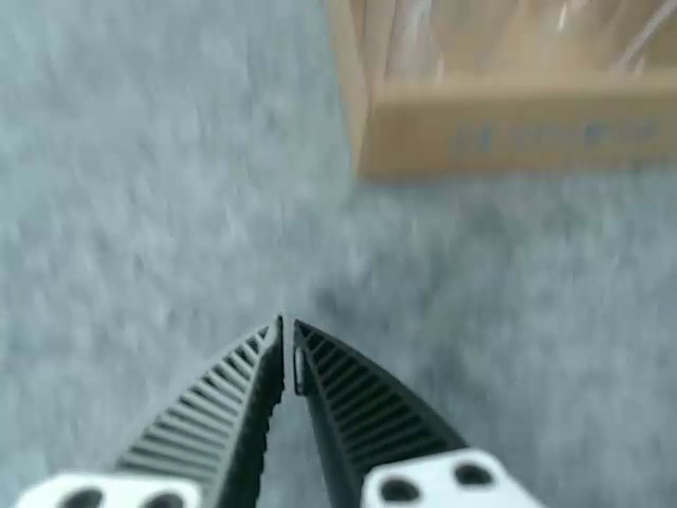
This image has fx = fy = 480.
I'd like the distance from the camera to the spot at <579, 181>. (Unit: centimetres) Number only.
19.3
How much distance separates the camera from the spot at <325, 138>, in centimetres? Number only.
20.7
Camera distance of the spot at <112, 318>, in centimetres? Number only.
17.4
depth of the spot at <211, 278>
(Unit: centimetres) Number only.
17.9
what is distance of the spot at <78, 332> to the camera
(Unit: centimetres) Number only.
17.2
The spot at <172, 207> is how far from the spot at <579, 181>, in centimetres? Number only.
16.4
